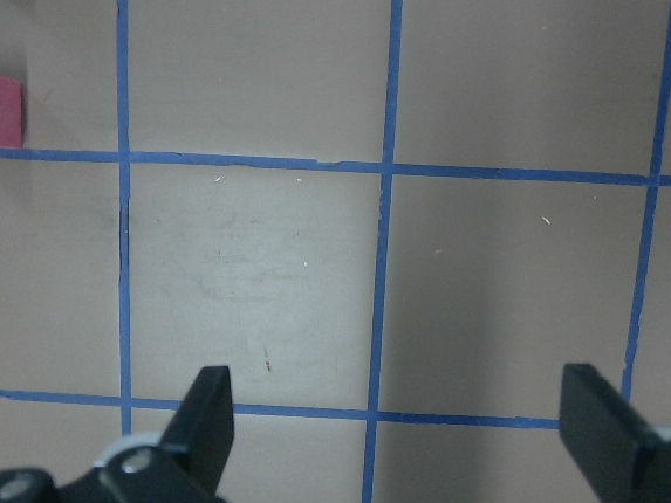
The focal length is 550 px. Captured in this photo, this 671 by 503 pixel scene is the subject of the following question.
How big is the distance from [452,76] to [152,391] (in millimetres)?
409

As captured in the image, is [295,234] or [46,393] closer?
[295,234]

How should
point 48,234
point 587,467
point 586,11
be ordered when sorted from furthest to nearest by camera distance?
point 48,234 > point 586,11 > point 587,467

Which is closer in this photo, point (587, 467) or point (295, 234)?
point (587, 467)

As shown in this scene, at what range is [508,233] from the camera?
0.498m

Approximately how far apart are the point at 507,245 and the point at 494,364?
0.379 feet

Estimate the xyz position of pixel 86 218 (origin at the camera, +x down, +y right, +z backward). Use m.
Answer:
(-0.031, -0.232, -0.517)

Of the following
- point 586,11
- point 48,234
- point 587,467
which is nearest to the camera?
point 587,467

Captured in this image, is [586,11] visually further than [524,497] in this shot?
No

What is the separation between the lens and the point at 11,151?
0.511 metres

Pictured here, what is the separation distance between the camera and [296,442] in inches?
21.31

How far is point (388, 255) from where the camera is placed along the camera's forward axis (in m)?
0.507

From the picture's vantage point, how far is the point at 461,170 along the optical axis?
49.1 cm

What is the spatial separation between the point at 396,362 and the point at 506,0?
0.341 m

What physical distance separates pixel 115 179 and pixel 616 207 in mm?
459

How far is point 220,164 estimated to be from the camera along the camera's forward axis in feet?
1.649

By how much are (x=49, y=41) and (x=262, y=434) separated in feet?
1.355

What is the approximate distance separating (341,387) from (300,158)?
0.222m

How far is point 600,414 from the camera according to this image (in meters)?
0.118

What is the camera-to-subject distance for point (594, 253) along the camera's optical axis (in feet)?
1.630

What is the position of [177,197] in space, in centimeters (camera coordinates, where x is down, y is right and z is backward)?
(-5.0, -14.5, -50.9)

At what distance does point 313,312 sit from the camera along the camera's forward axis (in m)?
0.520

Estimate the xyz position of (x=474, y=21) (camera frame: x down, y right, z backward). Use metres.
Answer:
(-0.201, 0.122, -0.470)
